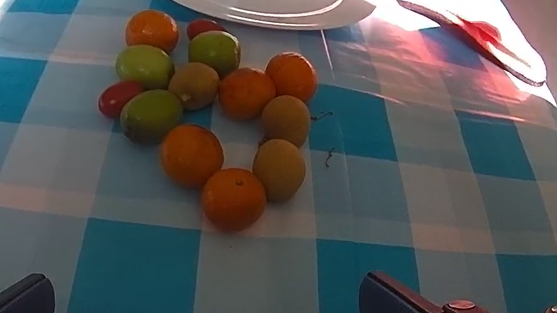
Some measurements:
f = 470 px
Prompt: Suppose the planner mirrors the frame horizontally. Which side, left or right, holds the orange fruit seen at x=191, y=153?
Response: right

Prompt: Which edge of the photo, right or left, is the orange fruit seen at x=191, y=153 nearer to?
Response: left

